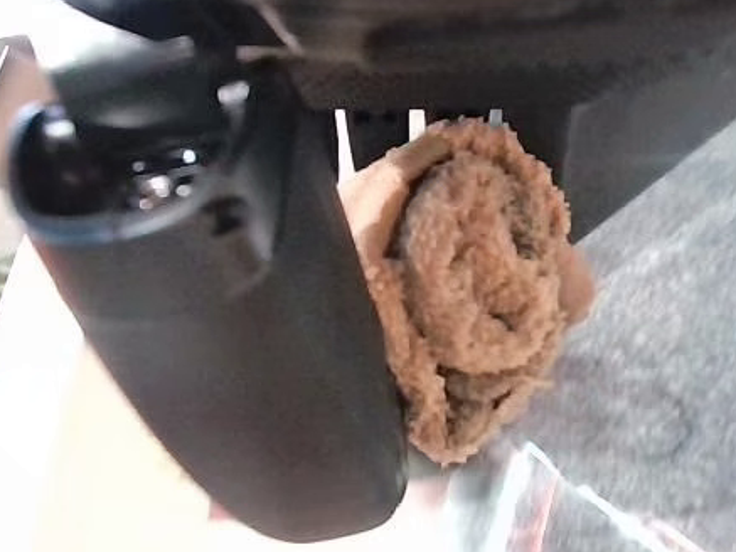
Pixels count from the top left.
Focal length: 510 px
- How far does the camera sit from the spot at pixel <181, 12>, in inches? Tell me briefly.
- I'd estimate 2.1 inches.
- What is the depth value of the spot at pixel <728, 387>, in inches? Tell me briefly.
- Somewhere near 16.4 inches.
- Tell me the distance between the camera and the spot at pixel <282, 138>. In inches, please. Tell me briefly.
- I'd say 2.5 inches.
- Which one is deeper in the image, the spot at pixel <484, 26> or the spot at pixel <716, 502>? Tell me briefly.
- The spot at pixel <716, 502>, it's more distant.
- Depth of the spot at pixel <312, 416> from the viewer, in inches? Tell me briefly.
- It's 3.1 inches away.
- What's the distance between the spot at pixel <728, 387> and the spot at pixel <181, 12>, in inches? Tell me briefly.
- roughly 19.7 inches
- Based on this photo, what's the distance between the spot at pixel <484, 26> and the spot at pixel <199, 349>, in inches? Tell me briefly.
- Looks like 2.0 inches.
